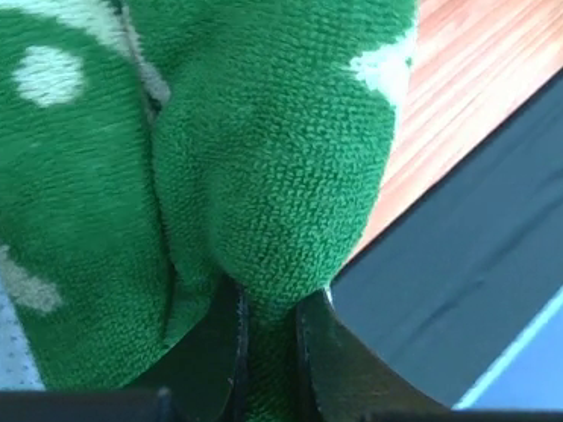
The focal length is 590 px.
Q1. what depth is pixel (225, 237) at
I need it in cm. Round it. Answer in a sentence.
A1. The photo places pixel (225, 237) at a depth of 12 cm.

Q2. Looking at this photo, what's the depth of pixel (125, 352)? I need it in cm. Round it. Answer in a sentence.
A2. In this image, the depth of pixel (125, 352) is roughly 14 cm.

Q3. What depth does the camera see pixel (173, 47) at? I need it in cm. Round it. Answer in a sentence.
A3. The depth of pixel (173, 47) is 12 cm.

Q4. What's the depth to pixel (155, 190)? I need it in cm. Round it. Answer in a sentence.
A4. Pixel (155, 190) lies at roughly 14 cm from the camera.

Q5. Work out how far pixel (328, 164) is from the camera's viewpoint. I need it in cm. Round it. Answer in a sentence.
A5. Measured from the camera, pixel (328, 164) is 11 cm away.

